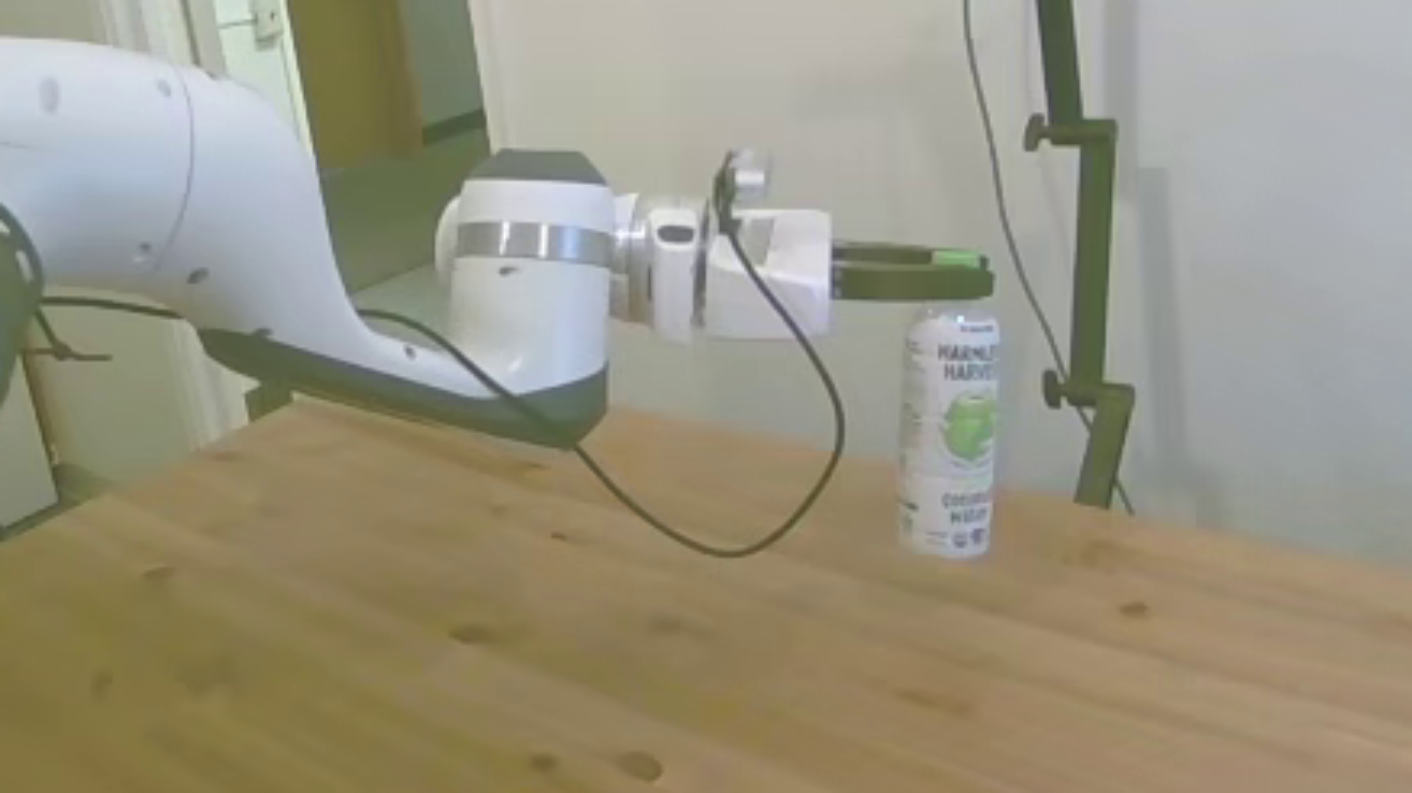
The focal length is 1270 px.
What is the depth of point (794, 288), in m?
0.723
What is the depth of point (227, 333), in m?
0.613
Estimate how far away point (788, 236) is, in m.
0.829
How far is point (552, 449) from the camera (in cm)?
72.9
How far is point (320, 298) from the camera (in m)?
0.632
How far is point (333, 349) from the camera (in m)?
0.640
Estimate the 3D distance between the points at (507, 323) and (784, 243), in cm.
20.2
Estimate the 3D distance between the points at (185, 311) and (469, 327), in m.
0.171
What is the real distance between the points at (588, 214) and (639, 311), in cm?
10.6
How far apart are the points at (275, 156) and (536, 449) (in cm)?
23.4
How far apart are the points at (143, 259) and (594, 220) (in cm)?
26.1
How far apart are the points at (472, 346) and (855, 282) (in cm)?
24.2
